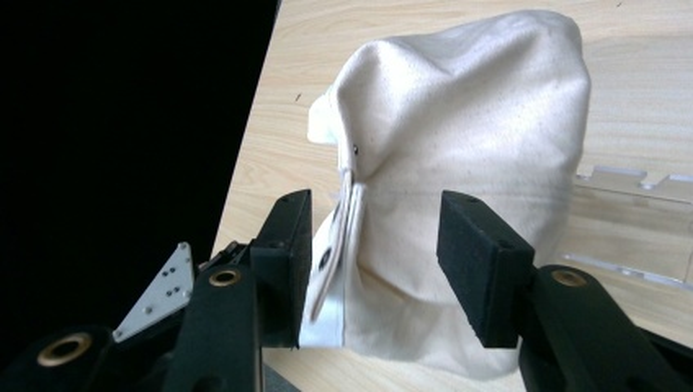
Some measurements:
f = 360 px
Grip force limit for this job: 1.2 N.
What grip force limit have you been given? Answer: My grip force limit is 1.2 N.
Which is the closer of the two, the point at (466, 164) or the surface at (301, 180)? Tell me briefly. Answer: It looks like the point at (466, 164) is nearer.
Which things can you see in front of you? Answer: Cream fabric item, clear plastic piece, wood-grain surface, black gripper fingers
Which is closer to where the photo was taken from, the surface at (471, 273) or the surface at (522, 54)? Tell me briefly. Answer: The surface at (471, 273) is in front.
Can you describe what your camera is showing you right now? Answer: I'm looking at a cream-coloured fabric item, which looks like a bag or pouch, lying on a light wood-grain surface. My two black gripper fingers reach in from the lower part of the view, and a clear plastic piece sits at the right. The area off to the left is dark.
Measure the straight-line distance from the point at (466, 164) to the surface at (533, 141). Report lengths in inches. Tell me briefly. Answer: That's roughly 1.2 in.
